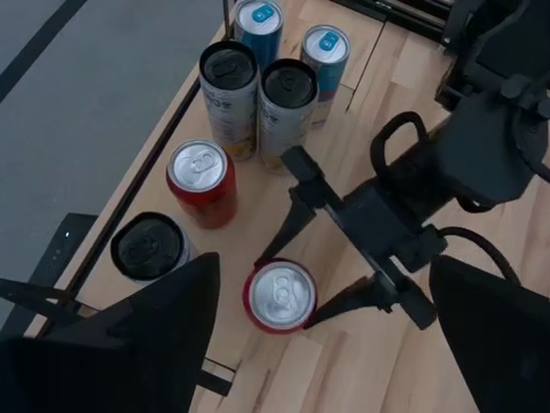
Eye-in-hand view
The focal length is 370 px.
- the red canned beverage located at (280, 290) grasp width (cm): 5.9
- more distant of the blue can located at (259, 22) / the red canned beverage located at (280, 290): blue can
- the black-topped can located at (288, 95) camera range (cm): 34.6
